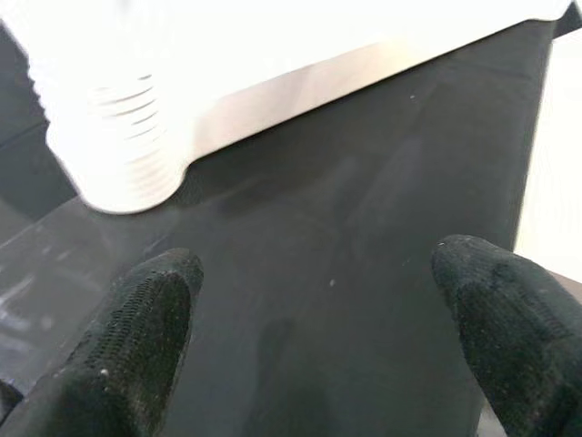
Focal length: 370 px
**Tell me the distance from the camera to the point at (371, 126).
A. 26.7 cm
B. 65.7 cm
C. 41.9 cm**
A

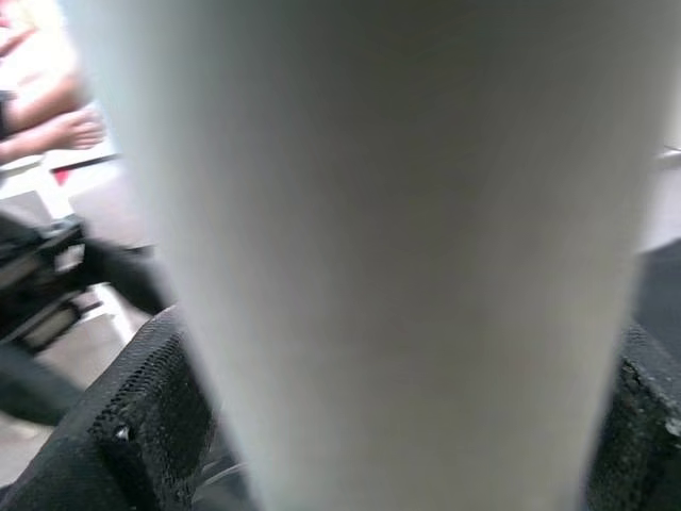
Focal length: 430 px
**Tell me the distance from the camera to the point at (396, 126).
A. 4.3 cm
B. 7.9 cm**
A

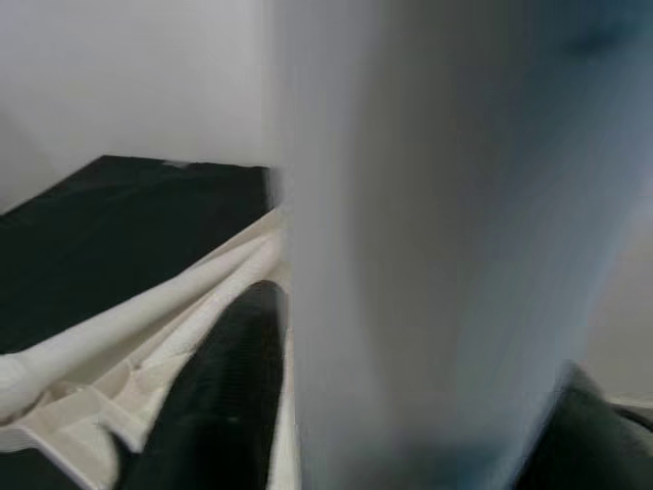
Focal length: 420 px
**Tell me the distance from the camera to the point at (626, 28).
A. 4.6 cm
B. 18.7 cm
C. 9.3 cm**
C

